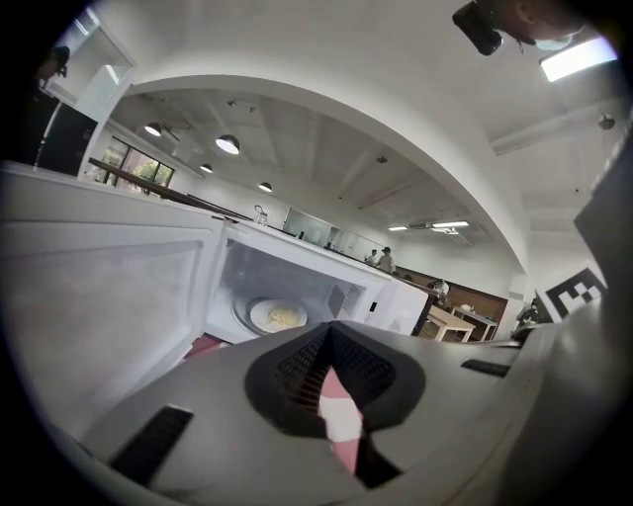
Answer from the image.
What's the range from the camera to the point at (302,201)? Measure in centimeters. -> 448.0 centimeters
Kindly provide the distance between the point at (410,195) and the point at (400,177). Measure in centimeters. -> 64.4 centimeters
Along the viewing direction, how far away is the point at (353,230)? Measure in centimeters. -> 477.4 centimeters
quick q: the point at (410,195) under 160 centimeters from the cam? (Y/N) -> N
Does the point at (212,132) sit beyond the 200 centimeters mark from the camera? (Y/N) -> Y
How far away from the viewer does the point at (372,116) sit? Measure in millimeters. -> 950 millimeters
